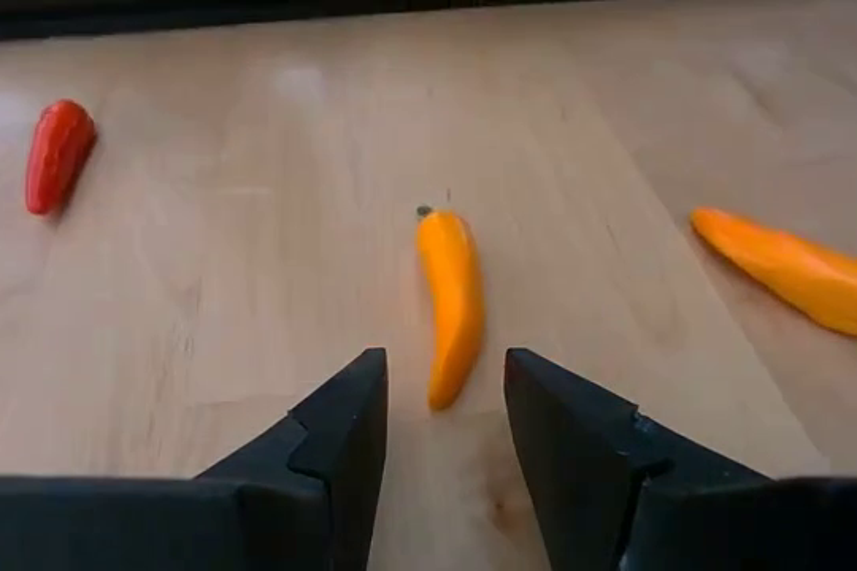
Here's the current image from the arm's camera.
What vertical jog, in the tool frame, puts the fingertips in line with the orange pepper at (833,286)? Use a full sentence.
In the tool frame, the up-or-down offset from the tool line to the orange pepper at (833,286) is 0.013 meters up.
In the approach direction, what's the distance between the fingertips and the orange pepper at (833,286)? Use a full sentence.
The gripper's remaining advance to be level with the orange pepper at (833,286) is 0.023 meters.
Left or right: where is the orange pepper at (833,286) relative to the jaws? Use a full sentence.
To center on the orange pepper at (833,286), the arm must translate right.
